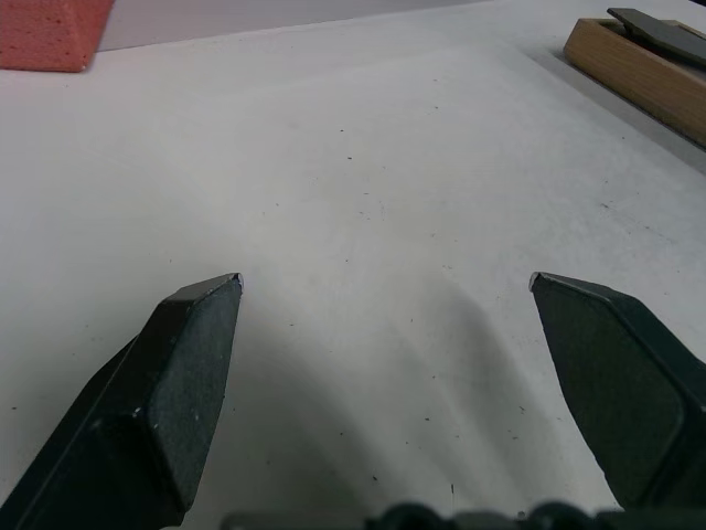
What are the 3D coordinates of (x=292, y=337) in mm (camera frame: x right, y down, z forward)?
(-15, 18, 111)

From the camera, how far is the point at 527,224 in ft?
0.52

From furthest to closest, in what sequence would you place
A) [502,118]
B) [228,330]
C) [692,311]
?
[502,118] > [692,311] > [228,330]

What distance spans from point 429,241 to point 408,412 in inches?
2.33

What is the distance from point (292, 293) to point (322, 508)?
54mm

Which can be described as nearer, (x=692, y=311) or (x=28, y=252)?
(x=28, y=252)

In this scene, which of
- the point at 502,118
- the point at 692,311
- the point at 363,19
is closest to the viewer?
the point at 692,311

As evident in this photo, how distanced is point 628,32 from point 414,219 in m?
0.23

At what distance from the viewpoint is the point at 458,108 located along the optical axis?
20.7cm

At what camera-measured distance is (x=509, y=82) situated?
9.36 inches

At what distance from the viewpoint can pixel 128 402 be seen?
58 mm

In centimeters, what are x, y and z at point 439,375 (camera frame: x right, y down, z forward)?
(2.2, 2.8, 11.0)

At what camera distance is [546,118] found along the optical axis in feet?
0.71

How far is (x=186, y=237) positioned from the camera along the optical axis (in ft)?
0.41

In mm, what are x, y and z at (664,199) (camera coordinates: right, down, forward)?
(135, -29, 186)

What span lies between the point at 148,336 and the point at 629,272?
0.498 ft

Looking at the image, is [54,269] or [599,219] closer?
[54,269]

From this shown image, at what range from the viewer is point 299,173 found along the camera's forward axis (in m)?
0.15

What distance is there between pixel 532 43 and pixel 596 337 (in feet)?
0.90

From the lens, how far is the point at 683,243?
166 millimetres

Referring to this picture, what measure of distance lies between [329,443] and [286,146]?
0.11 metres

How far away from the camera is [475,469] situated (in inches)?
3.80

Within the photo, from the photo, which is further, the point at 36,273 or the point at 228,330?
the point at 36,273
